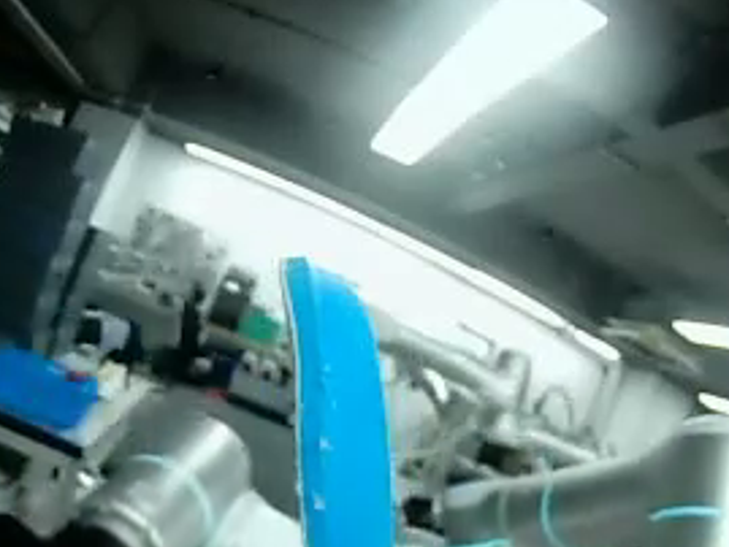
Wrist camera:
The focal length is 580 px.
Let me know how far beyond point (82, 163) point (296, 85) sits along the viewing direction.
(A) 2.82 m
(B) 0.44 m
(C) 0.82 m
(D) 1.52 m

A

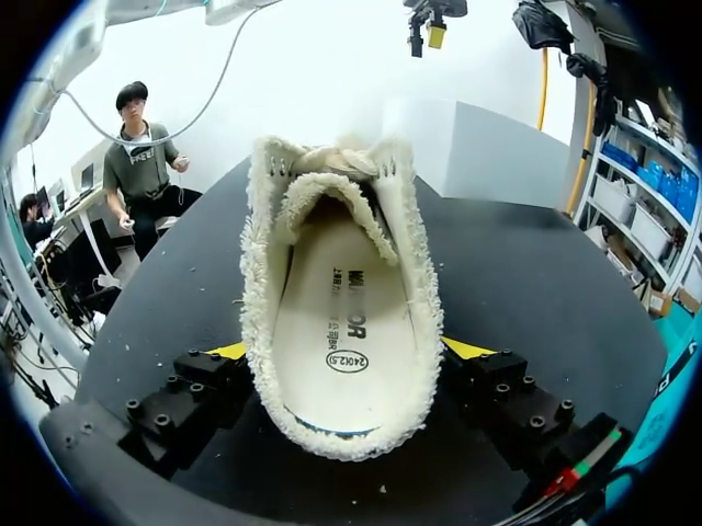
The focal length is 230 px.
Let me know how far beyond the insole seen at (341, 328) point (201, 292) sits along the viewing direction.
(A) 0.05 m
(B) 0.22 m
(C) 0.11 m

A

